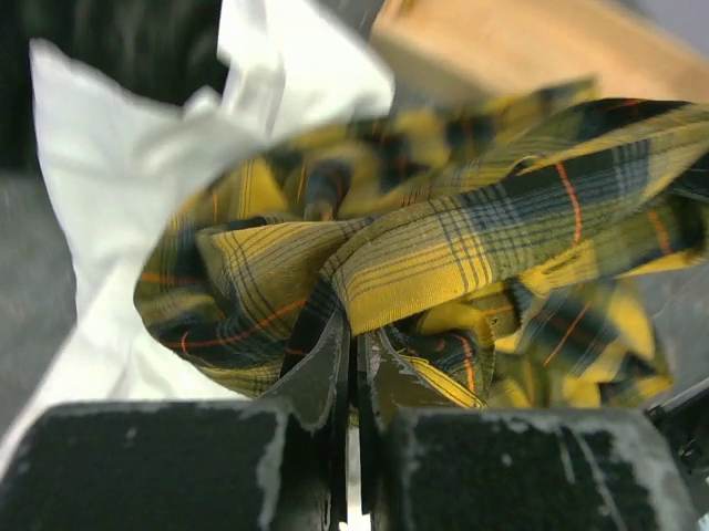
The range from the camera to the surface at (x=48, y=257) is 36.4 cm.
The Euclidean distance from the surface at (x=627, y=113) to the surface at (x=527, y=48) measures 48.2 cm.
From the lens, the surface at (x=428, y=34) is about 54.4 cm away.
